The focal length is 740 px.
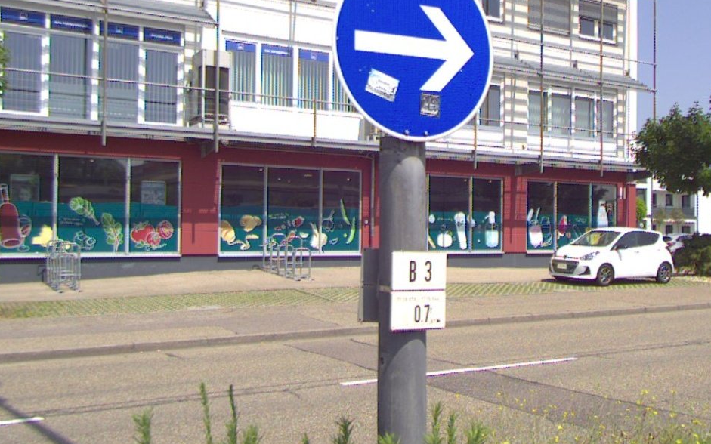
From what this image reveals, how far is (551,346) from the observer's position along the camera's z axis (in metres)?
9.45

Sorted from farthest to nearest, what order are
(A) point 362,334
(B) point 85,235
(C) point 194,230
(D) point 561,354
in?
(C) point 194,230
(B) point 85,235
(A) point 362,334
(D) point 561,354

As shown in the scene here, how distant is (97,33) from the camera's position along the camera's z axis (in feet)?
60.9

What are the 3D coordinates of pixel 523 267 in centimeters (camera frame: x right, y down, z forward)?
(502, 130, 2216)

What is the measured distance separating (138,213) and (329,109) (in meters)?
6.18

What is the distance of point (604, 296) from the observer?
15.3 metres

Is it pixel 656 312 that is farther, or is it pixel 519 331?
pixel 656 312

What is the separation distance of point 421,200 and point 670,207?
46.5 meters

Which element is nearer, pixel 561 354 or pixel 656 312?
pixel 561 354

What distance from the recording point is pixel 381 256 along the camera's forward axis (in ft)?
74.4

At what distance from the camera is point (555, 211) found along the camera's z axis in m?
26.1

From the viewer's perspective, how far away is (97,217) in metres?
18.6

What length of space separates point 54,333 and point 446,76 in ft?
30.0

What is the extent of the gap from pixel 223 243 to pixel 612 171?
15.1m

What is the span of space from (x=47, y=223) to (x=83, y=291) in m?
3.87

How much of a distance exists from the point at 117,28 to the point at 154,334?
433 inches

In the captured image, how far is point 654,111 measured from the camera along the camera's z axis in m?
22.9

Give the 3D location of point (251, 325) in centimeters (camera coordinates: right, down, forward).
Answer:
(-154, 148, 1115)

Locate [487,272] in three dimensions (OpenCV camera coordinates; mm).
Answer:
(3666, 1337, 20481)

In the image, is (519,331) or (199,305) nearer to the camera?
(519,331)

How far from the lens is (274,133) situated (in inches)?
772

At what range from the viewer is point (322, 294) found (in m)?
15.2

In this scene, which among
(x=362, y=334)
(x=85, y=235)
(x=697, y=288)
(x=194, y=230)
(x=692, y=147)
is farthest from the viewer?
(x=692, y=147)
